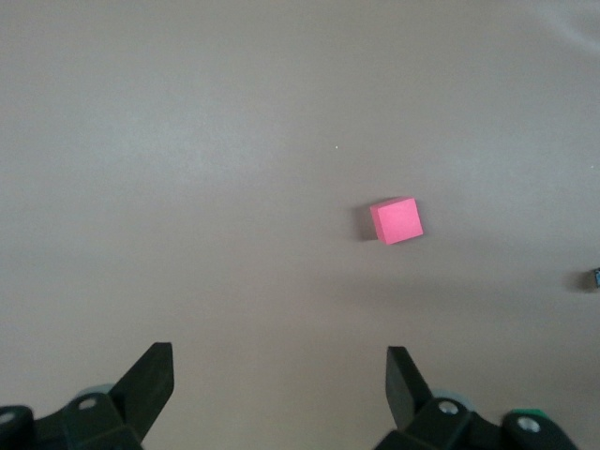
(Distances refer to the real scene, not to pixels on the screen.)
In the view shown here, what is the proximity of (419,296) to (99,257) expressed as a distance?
560 mm

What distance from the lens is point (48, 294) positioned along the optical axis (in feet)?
2.074

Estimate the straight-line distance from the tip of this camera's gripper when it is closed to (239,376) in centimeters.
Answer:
53.7

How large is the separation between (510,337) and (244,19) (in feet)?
2.322

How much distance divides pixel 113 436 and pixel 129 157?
0.600 m

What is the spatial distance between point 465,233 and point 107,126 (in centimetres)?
63.0

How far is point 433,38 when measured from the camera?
0.584 m

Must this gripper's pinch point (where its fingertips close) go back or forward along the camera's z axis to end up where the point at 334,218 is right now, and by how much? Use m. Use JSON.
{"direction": "forward", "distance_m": 0.454}

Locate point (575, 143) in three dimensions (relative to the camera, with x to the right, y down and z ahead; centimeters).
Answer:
(45.6, -14.3, 60.4)

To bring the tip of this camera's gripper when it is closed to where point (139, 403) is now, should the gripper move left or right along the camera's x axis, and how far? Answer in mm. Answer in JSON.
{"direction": "left", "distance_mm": 45}

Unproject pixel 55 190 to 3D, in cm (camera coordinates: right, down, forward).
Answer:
(-41.9, -6.5, 61.1)

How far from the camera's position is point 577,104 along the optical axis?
1.957 ft

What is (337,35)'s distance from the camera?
583 mm

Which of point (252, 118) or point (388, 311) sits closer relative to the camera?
point (252, 118)

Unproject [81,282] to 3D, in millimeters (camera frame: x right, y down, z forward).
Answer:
(-388, 94, 630)

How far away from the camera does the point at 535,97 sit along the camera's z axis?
595mm

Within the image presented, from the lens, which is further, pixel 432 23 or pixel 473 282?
pixel 473 282

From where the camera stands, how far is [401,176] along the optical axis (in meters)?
0.610

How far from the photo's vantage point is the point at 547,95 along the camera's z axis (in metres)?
0.594

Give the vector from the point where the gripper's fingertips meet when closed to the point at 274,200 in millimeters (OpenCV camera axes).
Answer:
(-38, -111, 450)

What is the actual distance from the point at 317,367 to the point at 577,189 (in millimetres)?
543

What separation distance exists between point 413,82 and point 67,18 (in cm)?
56.8

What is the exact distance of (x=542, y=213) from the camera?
2.025 feet

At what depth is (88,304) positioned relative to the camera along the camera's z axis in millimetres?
634
